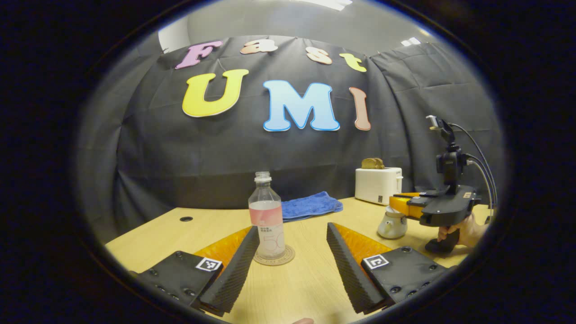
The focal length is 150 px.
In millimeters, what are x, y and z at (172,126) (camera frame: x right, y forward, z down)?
(-578, 514, -213)

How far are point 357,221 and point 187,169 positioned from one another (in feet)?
2.37

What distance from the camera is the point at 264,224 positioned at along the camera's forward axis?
23.1cm

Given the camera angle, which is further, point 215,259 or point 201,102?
point 201,102

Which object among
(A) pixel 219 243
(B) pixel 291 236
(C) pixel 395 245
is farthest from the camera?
(B) pixel 291 236

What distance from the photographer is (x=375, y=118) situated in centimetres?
73.4

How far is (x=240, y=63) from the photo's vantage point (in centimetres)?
58.3

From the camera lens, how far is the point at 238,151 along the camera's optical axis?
58.0cm

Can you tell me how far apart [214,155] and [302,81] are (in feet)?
2.00

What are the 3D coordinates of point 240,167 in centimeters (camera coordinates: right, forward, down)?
(-20.5, 58.0, 1.2)

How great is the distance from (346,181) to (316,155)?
0.728 ft

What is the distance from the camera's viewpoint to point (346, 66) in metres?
0.71

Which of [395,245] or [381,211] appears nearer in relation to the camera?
[395,245]

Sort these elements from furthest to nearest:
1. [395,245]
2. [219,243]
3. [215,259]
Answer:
1. [395,245]
2. [219,243]
3. [215,259]

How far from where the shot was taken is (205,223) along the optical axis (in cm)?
41.1

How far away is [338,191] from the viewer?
67.1cm

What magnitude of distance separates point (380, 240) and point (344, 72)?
1.01m

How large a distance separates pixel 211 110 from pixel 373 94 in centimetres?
98.6

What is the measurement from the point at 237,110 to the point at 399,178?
0.79 metres

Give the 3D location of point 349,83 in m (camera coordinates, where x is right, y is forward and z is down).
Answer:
(0.382, 0.707, -0.581)

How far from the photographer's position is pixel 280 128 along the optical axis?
2.008 feet

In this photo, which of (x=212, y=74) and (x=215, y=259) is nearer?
(x=215, y=259)

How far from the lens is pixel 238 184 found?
57.8 cm
